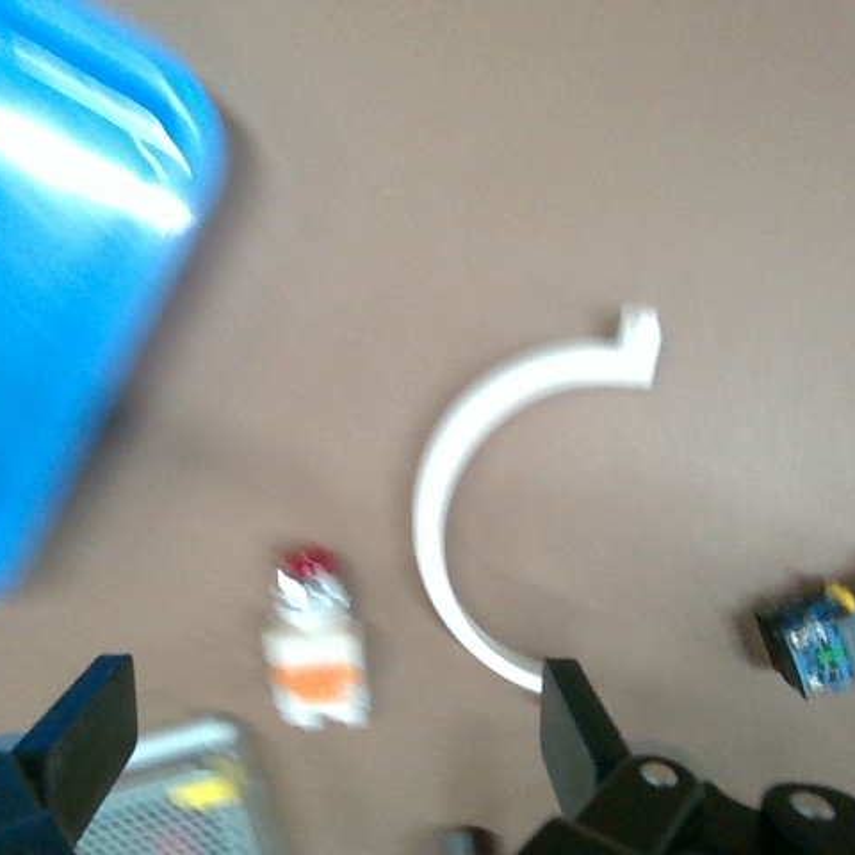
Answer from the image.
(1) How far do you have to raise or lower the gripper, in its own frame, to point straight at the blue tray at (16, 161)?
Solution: 0.173 metres up
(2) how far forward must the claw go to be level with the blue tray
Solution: 0.163 metres
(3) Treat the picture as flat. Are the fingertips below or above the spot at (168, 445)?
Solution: below
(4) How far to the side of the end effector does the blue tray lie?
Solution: 0.156 metres to the left
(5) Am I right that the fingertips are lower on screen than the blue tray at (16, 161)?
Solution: yes
